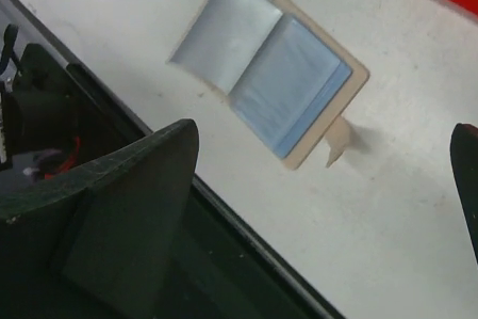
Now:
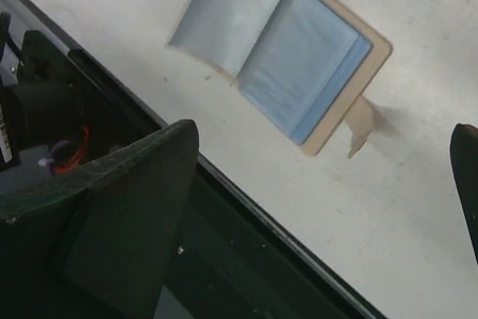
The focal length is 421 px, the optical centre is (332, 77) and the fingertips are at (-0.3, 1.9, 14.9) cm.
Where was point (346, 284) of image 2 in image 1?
[317, 294]
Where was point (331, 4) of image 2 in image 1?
[318, 34]
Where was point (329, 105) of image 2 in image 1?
[311, 123]
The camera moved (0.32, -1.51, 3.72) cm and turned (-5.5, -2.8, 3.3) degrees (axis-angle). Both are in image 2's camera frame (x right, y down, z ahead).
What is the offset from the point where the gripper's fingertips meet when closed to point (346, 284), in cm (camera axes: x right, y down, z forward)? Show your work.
Match in image 1: (317, 294)
Lens distortion: small
Corrected for the turn = (317, 294) rotated by (5.5, 2.8, -3.3) degrees = (349, 245)
Shift in y = 245 - 284 = -39 px
Pixels from centre = 245 - 77 = 168 px
Depth = (focal length * move down - pixels from centre * move ahead) / shift = (421 * (-1.51) - 168 * 3.72) / (-39) = (-635.71 - 624.96) / (-39) = -1260.67 / (-39) = 32.3 cm
Right of the camera = (x - centre x) * depth / focal length = (346 - 332) * 32.3 / 421 = 1.1 cm
Down from the camera = (y - centre y) * depth / focal length = (284 - 77) * 32.3 / 421 = 15.9 cm
Offset = (right, down, depth) - fingertips = (1.1, 15.9, 32.3) - (-0.3, 1.9, 14.9) = (1.4, 14.0, 17.4) cm
Is that point where the fingertips would close? no
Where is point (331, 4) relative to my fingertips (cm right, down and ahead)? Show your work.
Match in image 1: (318, 34)
Lens distortion: small
Corrected for the turn = (318, 34) rotated by (5.5, 2.8, -3.3) degrees = (335, -7)
Shift in y = -7 - 4 = -11 px
Pixels from centre = -7 - 77 = -84 px
Depth = (focal length * move down - pixels from centre * move ahead) / shift = (421 * (-1.51) - (-84) * 3.72) / (-11) = (-635.71 - (-312.48)) / (-11) = -323.23 / (-11) = 29.4 cm
Right of the camera = (x - centre x) * depth / focal length = (331 - 332) * 29.4 / 421 = -0.1 cm
Down from the camera = (y - centre y) * depth / focal length = (4 - 77) * 29.4 / 421 = -5.1 cm
Offset = (right, down, depth) - fingertips = (-0.1, -5.1, 29.4) - (-0.3, 1.9, 14.9) = (0.2, -7.0, 14.5) cm
Is that point where the fingertips would close? no
